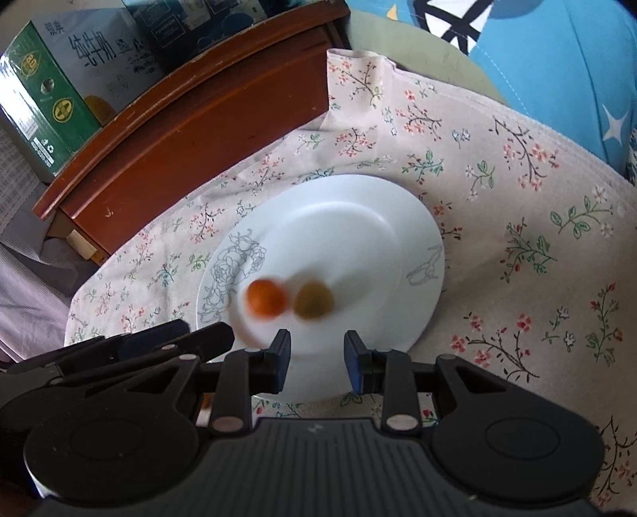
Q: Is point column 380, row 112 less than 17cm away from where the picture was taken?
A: Nope.
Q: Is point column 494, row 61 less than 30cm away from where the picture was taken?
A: Yep.
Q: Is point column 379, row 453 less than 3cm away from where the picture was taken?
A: Nope.
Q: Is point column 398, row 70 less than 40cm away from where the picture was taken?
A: Yep.
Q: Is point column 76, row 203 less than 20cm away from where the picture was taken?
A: Nope.
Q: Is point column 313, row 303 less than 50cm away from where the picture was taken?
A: Yep.
